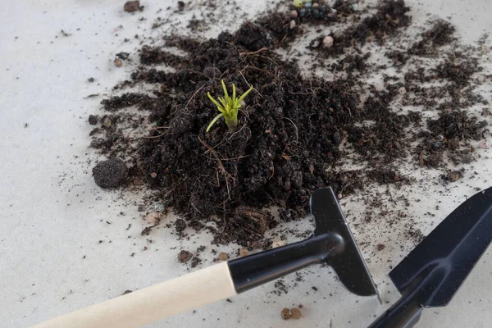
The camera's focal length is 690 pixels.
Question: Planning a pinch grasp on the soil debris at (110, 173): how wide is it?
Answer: 0.5 inches

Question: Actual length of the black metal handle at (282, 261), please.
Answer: 1.8 inches

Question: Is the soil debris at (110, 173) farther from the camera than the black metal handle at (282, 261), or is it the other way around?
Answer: the soil debris

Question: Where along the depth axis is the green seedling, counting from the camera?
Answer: 11.7 inches

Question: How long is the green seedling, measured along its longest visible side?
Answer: 0.9 inches

